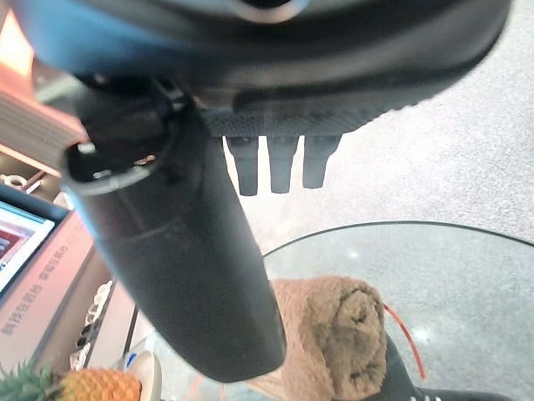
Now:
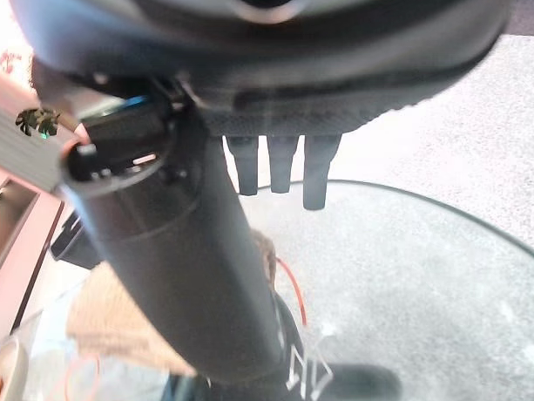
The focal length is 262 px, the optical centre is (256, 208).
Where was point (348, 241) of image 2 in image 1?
[447, 249]
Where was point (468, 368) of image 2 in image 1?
out of view
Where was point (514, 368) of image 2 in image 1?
out of view
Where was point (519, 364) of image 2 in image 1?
out of view
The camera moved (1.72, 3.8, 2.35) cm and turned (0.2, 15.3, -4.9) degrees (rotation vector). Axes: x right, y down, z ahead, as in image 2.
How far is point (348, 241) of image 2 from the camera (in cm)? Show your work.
Same point in image 1: (447, 249)
Lens distortion: small
Without the rotation = (447, 249) rotated by (-0.2, -15.3, 4.9) degrees = (352, 256)
Parallax in y = 256 - 241 = 15 px
Pixels from centre = 256 - 208 = 48 px
Depth = (focal length × move down - pixels from centre × move ahead) / parallax = (262 × 3.8 - 48 × 2.35) / 15 = (995.6 - 112.8) / 15 = 882.8 / 15 = 58.9 cm
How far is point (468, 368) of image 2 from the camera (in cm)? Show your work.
Same point in image 1: out of view, so can't triangulate
Depth by eye ≈ 37.5 cm
